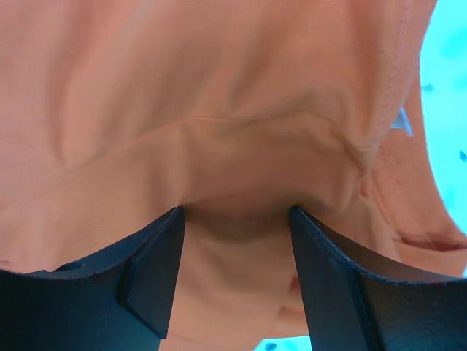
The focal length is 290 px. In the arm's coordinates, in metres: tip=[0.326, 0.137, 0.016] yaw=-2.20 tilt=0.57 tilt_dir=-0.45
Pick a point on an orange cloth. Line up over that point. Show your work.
Orange cloth: pixel (237, 111)
Where the gripper would land: (236, 214)
Offset right in the image ≈ 0.002 m
Offset up in the image ≈ 0.053 m
Image right, in the arm's axes = (cos(yaw), sin(yaw)) = (cos(-2.20), sin(-2.20)) = (-0.589, -0.808)
Image up, in the arm's axes = (-sin(yaw), cos(yaw)) = (0.808, -0.589)
Move = offset right × image right + offset up × image up = 0.002 × (-0.589, -0.808) + 0.053 × (0.808, -0.589) = (0.042, -0.033) m
New position = tip + move = (0.326, 0.137) + (0.042, -0.033) = (0.368, 0.104) m
Distance to move = √(0.042² + (-0.033)²) = 0.053 m
Lined up already (within 0.02 m)? 0.053 ≥ 0.02, so no
